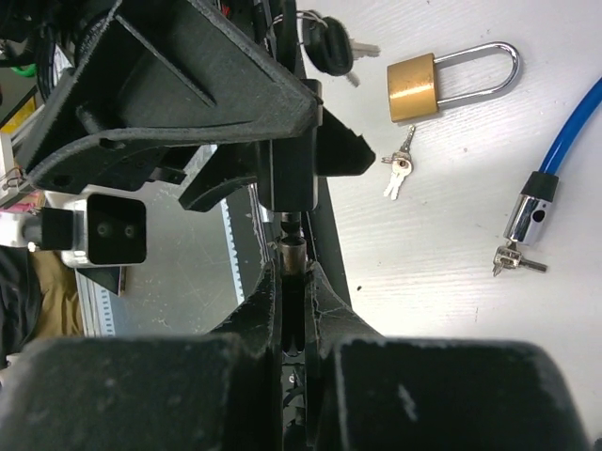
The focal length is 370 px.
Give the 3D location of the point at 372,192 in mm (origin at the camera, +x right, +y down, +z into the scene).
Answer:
(77, -37, 397)

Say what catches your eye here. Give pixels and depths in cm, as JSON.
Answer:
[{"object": "brass padlock", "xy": [414, 86], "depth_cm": 34.9}]

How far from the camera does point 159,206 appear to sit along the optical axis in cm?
59.8

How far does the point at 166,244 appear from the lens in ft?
1.940

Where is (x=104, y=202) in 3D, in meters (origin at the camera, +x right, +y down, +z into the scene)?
(-0.115, -0.014, 0.214)

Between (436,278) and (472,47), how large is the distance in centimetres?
21.9

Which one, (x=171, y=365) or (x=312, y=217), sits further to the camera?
(x=312, y=217)

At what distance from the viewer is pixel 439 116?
354 millimetres

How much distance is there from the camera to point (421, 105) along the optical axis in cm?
34.8

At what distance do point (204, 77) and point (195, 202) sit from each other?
106 millimetres

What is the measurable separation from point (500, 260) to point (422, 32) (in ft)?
0.760

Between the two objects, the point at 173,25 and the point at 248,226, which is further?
the point at 248,226

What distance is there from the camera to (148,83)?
13.7 centimetres

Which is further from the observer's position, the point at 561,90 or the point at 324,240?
the point at 324,240

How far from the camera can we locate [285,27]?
0.117 metres

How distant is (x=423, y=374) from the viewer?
3.3 centimetres

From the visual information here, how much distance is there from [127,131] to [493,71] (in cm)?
32.3

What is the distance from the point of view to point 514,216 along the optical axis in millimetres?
308
